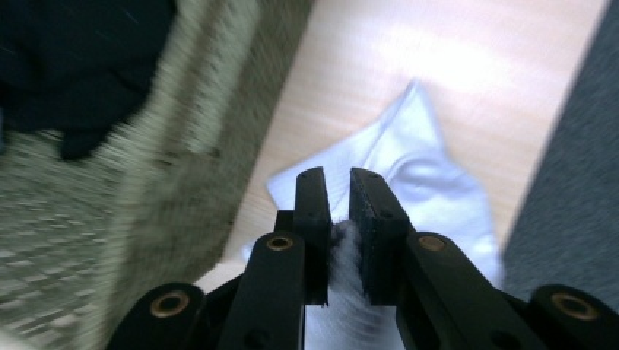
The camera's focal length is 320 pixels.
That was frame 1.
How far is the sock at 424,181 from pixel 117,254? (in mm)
Around 165 millimetres
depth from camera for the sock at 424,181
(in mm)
Around 197 millimetres
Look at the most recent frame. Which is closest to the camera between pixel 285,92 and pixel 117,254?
Pixel 117,254
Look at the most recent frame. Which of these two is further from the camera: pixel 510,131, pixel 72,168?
Pixel 72,168
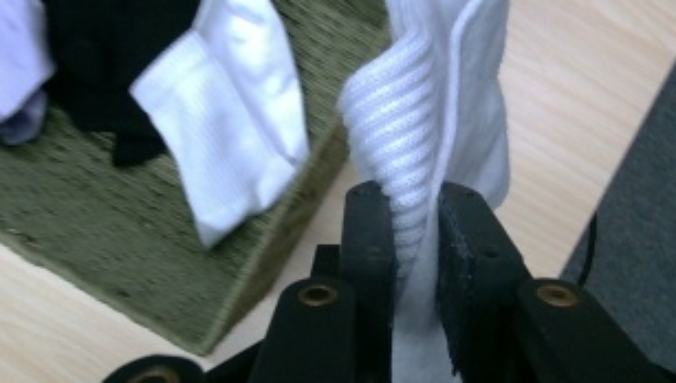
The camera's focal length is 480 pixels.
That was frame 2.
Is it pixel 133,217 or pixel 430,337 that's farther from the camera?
Pixel 133,217
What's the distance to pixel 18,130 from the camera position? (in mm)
Around 351 millimetres
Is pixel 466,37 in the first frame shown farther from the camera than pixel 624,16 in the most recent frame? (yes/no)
No
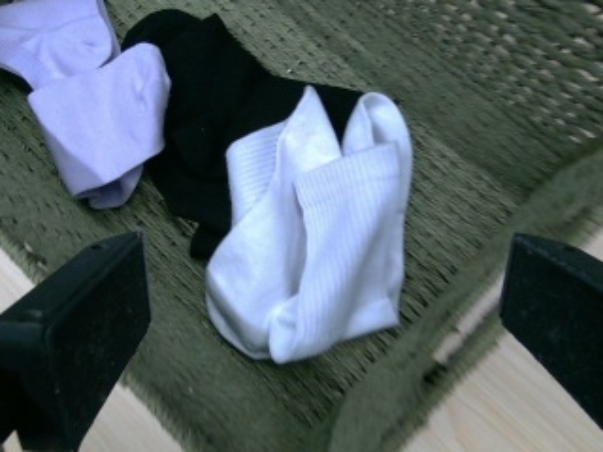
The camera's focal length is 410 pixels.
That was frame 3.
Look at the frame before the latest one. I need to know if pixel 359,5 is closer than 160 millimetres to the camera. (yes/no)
No
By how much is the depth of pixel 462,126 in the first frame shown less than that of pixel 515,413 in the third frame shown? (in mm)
57 millimetres
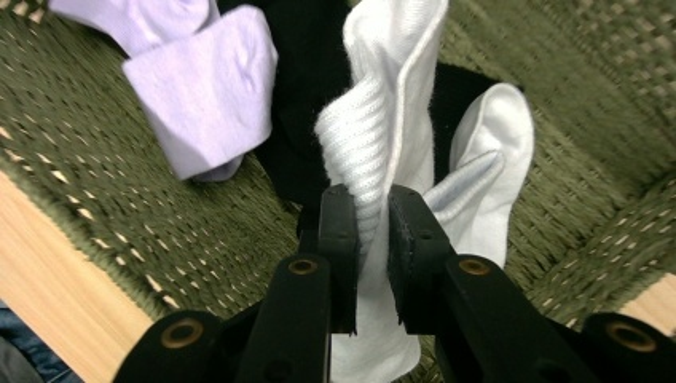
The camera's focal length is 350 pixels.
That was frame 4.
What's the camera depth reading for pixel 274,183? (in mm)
Around 227 millimetres
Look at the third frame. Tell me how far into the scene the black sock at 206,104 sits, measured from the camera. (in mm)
Around 277 millimetres
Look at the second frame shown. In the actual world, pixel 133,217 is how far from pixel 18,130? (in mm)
Around 99 millimetres
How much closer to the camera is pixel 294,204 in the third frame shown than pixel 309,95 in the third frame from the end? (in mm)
97 millimetres
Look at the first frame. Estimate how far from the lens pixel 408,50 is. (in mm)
Around 209 millimetres
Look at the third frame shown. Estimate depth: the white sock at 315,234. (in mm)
Around 244 millimetres
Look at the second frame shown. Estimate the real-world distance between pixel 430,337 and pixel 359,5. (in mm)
Around 286 millimetres
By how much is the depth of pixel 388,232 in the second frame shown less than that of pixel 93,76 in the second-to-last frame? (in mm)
185 millimetres
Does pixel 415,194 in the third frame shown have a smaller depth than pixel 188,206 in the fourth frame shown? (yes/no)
No
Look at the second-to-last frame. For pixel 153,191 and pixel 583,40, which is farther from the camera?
Pixel 153,191
